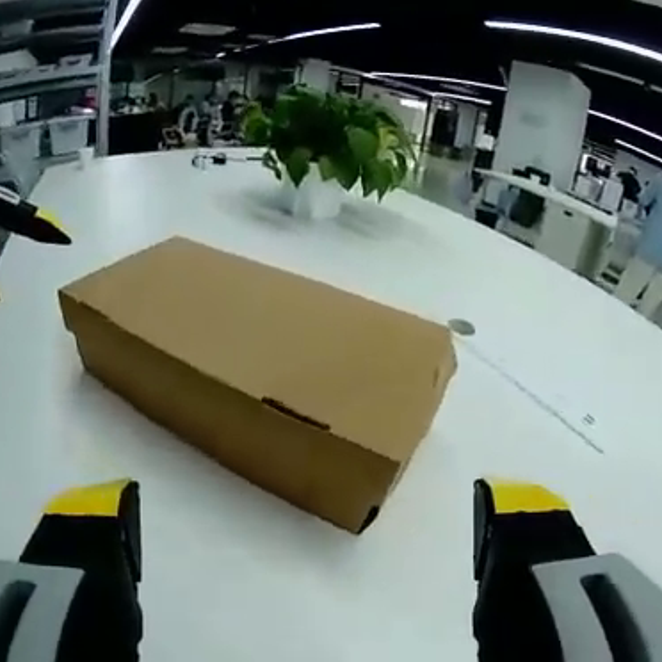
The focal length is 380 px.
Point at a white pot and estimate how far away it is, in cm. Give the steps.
Pixel: (314, 201)
Edges: (283, 200), (343, 188)
Span in pixels = sqrt((343 - 283)^2 + (200 - 188)^2) = 61 px
Actual span ≈ 13.1 cm
Depth = focal length * actual span / span in pixels = 380 * 13.1 / 61 = 81.6 cm
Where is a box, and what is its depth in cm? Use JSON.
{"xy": [306, 385], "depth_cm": 21.2}
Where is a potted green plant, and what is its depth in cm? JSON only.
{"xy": [330, 145], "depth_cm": 65.9}
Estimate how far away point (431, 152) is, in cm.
535.8
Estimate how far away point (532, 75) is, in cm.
387.3
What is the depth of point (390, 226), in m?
0.817
